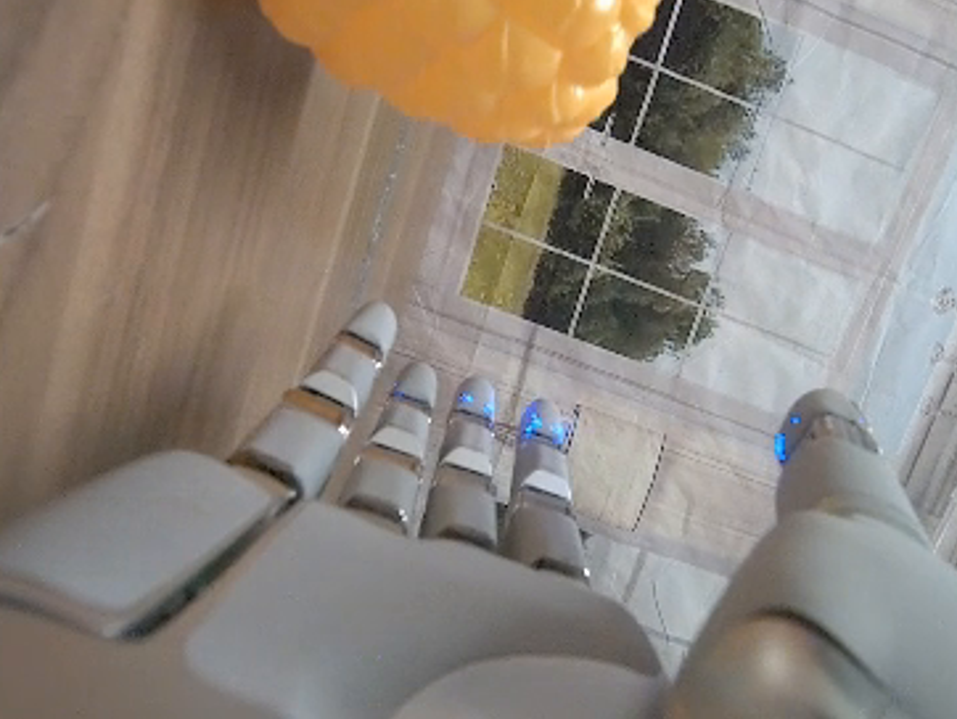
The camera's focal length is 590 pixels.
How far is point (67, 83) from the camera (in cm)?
10.0
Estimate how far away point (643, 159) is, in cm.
61.7
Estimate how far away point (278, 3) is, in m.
0.141
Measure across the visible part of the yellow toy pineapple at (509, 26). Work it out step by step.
True size: about 9.0 cm
Edges: (278, 26), (646, 26)
Apparent size = 646 - 278 = 368 px
